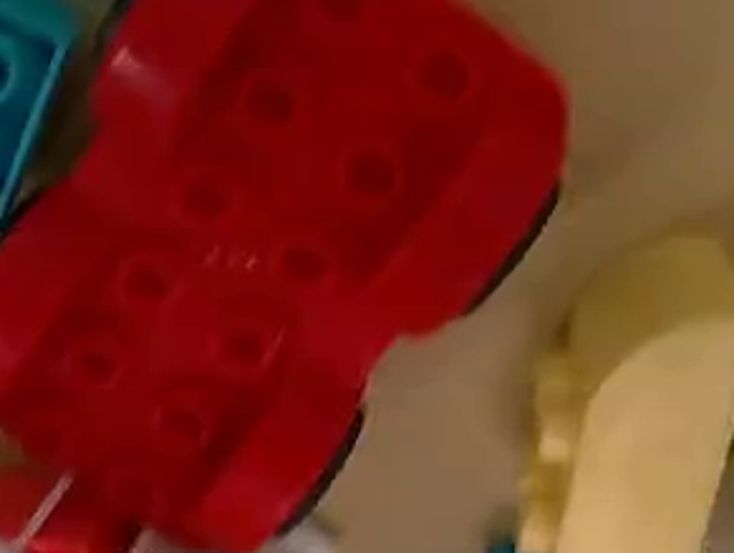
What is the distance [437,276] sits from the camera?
5.13 inches

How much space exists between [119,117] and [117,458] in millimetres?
53

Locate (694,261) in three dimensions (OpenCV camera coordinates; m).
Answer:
(0.047, -0.002, 0.142)

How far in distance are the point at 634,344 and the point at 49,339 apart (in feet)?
0.267

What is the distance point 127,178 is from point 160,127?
1.2 cm

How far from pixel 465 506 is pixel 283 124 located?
3.31 inches

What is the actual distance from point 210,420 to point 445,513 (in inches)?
2.12

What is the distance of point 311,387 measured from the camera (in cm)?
14.2

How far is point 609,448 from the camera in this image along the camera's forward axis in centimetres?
13.4

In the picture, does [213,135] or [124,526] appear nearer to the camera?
[213,135]

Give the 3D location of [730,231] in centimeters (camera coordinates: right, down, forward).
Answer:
(5.6, -0.7, 15.3)

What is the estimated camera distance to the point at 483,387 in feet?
0.550

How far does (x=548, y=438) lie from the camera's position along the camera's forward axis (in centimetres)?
13.9

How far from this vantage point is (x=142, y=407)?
0.146m

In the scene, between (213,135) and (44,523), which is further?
(44,523)

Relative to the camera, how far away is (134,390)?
14.5 cm

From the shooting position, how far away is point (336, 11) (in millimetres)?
124

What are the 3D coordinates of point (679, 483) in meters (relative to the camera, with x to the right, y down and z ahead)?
(0.043, 0.028, 0.134)

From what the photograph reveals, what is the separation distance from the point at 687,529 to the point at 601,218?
0.048 meters

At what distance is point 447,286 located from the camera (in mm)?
131

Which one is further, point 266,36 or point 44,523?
point 44,523
